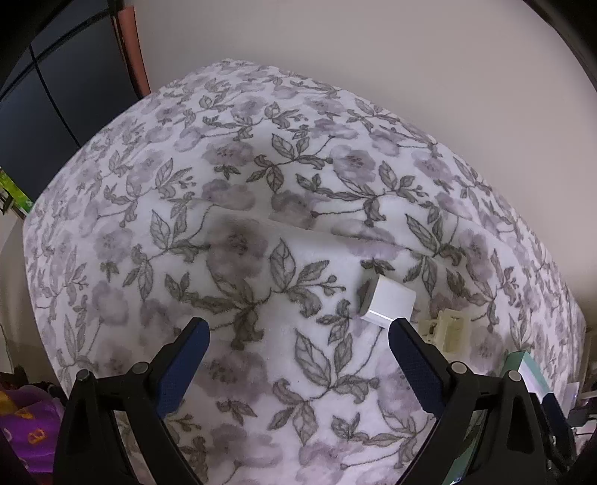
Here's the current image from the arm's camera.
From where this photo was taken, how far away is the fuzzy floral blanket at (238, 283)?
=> 209 mm
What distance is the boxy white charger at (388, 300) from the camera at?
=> 186 mm
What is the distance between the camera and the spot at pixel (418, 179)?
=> 277 mm
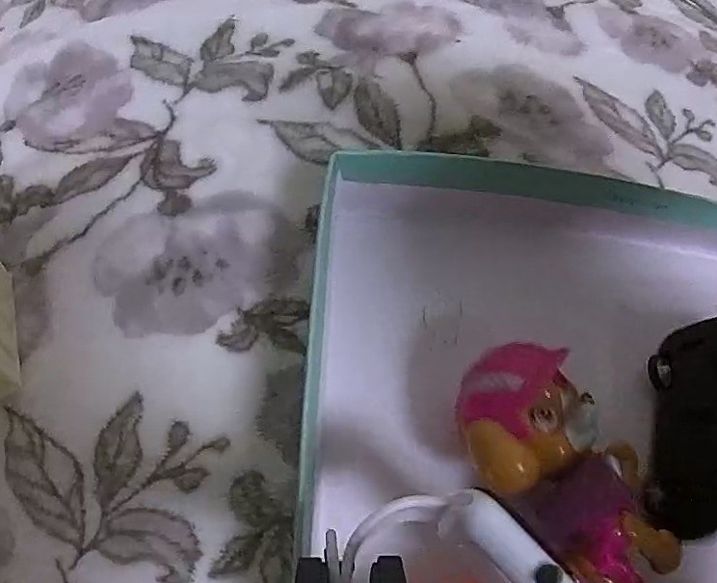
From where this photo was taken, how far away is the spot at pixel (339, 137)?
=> 236 mm
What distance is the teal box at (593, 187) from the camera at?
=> 199 mm
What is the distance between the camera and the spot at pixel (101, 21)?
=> 273 mm
